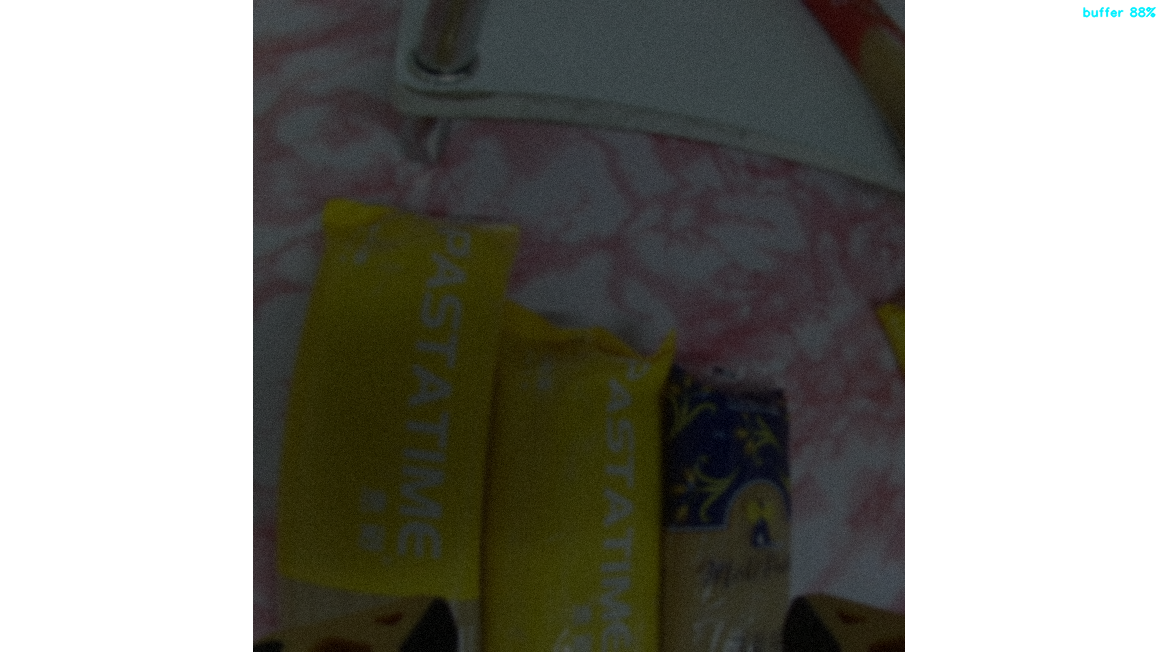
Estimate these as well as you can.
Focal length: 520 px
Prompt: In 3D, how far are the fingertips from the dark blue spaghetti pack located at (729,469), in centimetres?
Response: 13.9

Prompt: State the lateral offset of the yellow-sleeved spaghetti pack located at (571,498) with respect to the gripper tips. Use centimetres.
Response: 0.8 left

